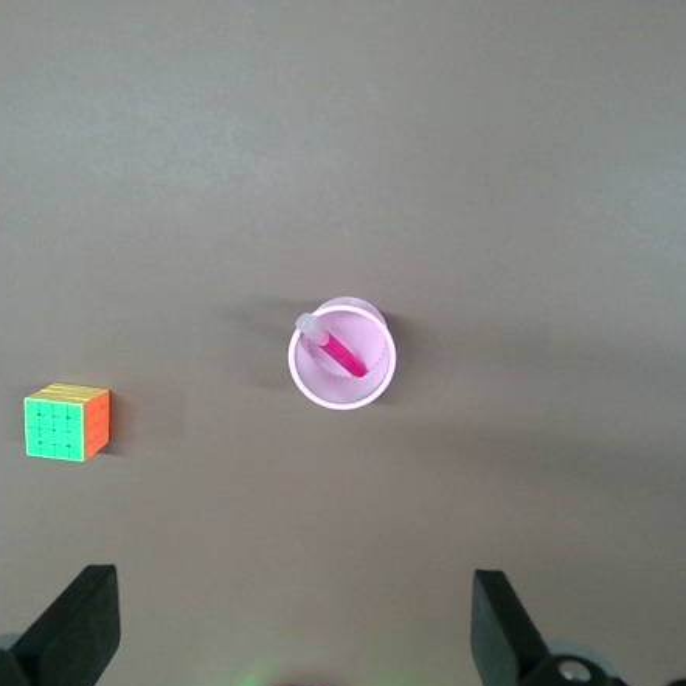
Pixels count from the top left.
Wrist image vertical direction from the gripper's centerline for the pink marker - Up
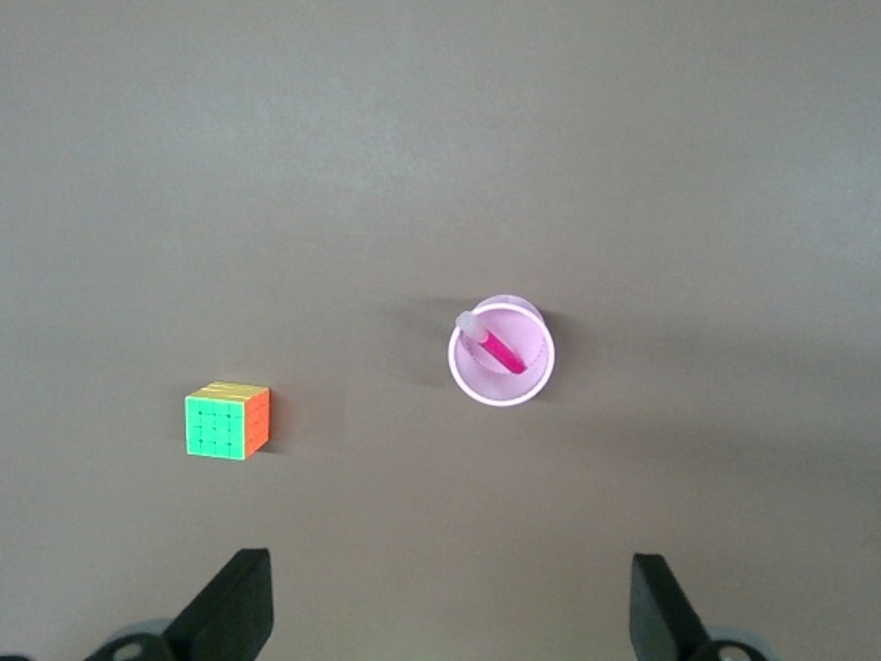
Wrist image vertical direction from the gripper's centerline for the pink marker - Up
